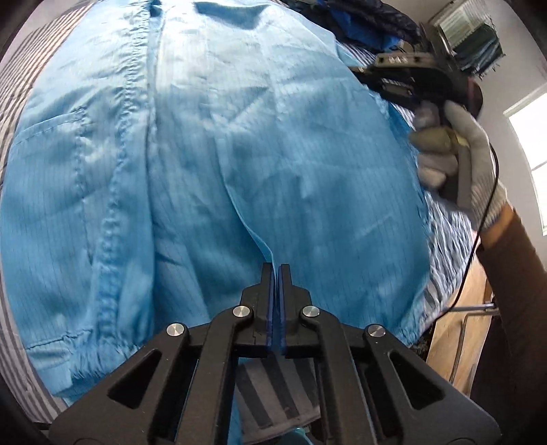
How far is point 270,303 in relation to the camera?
0.09m

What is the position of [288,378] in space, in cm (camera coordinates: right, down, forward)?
(1.0, 11.3, 11.6)

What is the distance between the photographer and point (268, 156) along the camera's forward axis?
0.454 ft

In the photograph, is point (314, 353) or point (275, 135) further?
point (275, 135)

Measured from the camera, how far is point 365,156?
0.532 feet

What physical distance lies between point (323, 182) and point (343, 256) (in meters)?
0.05

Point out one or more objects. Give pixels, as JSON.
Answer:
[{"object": "patch pocket", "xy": [48, 143]}]

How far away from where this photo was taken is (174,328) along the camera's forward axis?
0.213ft

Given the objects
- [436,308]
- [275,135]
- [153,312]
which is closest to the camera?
[153,312]

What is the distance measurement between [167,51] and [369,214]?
0.24 metres

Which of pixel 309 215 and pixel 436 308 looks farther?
pixel 436 308

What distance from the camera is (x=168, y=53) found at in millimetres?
141

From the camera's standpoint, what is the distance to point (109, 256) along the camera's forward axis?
0.283ft

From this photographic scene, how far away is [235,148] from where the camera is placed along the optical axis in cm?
13.3

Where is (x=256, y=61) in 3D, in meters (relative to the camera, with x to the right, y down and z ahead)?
(-0.017, -0.155, 0.168)

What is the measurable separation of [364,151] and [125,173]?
180 millimetres

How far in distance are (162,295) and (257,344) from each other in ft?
0.20

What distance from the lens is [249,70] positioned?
6.34 inches
